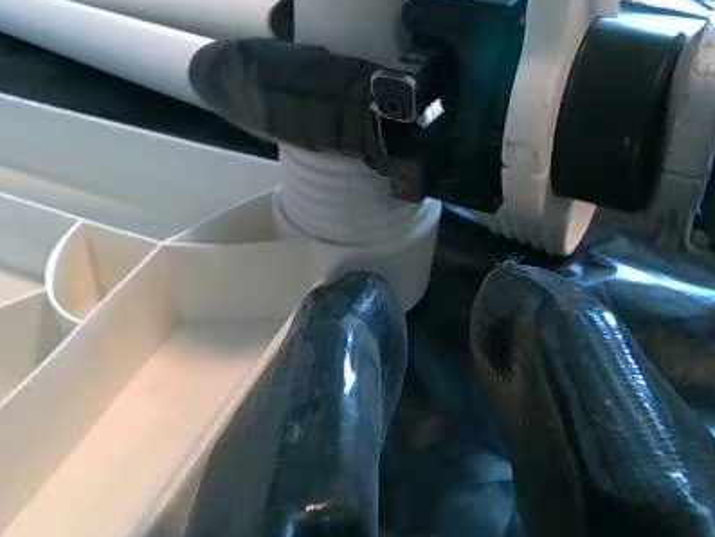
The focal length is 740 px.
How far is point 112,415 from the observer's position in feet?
0.644

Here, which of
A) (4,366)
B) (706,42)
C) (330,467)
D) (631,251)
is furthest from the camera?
(631,251)

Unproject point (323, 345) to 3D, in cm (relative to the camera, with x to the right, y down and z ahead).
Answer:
(-0.4, 0.8, 7.8)

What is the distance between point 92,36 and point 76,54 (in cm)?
2.0

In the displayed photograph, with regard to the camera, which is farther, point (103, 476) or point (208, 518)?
point (103, 476)

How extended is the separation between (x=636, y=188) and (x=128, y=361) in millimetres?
141

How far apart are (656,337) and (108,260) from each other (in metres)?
0.179

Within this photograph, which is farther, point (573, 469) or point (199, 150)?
point (199, 150)

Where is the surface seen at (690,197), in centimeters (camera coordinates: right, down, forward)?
(7.6, -1.6, 16.2)

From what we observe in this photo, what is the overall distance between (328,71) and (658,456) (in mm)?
134

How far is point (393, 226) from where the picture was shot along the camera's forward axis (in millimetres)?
221

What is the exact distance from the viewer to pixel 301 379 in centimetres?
7.2

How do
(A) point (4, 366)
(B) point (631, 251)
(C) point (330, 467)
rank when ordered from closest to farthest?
(C) point (330, 467), (A) point (4, 366), (B) point (631, 251)

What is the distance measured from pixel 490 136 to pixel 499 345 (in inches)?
3.80

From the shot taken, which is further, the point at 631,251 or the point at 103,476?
the point at 631,251

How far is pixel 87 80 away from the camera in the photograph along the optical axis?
362 millimetres

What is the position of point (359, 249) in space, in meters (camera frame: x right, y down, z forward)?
(0.001, -0.006, 0.223)

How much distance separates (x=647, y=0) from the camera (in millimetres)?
461

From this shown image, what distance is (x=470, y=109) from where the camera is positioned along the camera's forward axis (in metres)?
0.175

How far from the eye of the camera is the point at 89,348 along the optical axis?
19.2cm

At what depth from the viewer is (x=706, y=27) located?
6.25 inches

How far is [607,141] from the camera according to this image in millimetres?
162

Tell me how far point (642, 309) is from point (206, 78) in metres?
0.165
